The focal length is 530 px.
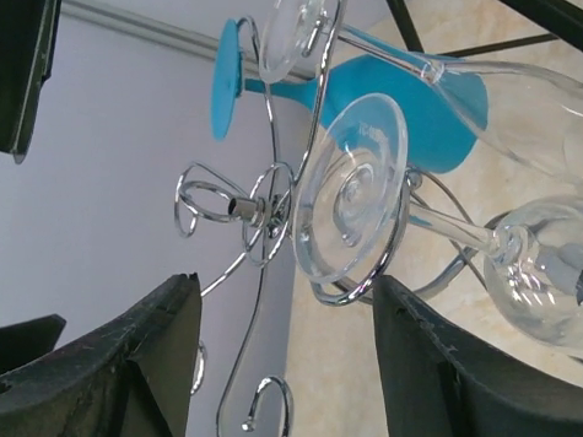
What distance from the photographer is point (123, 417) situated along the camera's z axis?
0.08 m

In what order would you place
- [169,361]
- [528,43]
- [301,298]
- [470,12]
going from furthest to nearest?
1. [301,298]
2. [470,12]
3. [528,43]
4. [169,361]

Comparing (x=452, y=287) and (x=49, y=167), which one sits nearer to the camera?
(x=452, y=287)

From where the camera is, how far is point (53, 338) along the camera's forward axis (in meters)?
0.43

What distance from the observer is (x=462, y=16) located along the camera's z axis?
25.85 inches

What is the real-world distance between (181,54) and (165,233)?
1.047 feet

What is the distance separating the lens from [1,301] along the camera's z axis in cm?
77.3

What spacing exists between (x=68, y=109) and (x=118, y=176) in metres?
0.13

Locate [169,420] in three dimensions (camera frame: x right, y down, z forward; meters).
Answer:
(-0.026, 0.042, 0.112)

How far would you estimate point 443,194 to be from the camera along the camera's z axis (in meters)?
0.63

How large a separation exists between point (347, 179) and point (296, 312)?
2.407ft

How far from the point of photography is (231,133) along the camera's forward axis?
966 millimetres

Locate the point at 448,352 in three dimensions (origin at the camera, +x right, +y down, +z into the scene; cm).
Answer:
(2.6, 2.3, 8.9)

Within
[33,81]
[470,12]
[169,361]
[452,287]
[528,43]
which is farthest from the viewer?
[470,12]

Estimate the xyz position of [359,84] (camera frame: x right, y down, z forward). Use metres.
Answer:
(0.044, -0.088, 0.344)

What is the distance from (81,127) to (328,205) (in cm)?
75.0

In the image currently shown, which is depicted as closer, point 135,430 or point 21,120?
point 135,430

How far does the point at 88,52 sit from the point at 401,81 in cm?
68.2

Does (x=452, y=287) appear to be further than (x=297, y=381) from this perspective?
No

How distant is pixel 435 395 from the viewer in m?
0.09

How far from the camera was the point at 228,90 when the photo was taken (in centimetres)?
30.9

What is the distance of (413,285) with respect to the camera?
65.2 centimetres

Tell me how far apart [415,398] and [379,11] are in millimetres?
787
